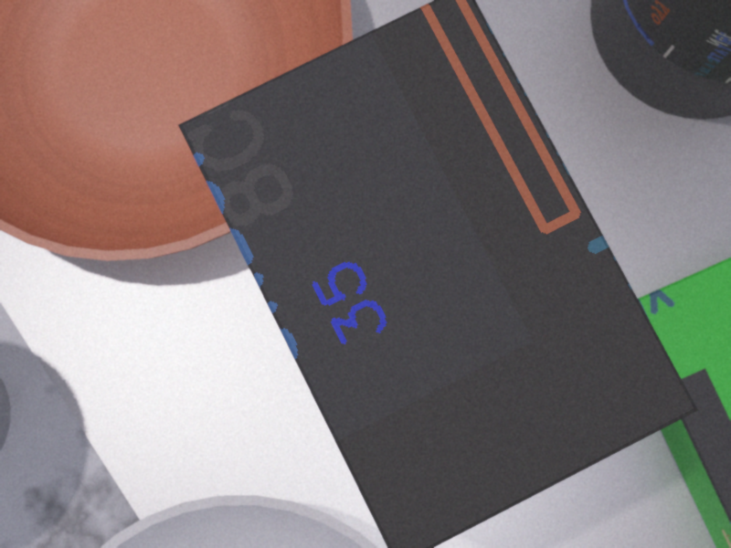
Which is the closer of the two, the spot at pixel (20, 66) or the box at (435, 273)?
The box at (435, 273).
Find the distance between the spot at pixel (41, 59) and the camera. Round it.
36 cm.
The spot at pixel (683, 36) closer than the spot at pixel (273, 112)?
No.
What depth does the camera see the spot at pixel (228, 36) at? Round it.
36 cm.
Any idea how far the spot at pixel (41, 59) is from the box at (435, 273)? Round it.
22 cm.
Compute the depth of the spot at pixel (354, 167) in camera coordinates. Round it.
20 cm.
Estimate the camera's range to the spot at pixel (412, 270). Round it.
19 cm.
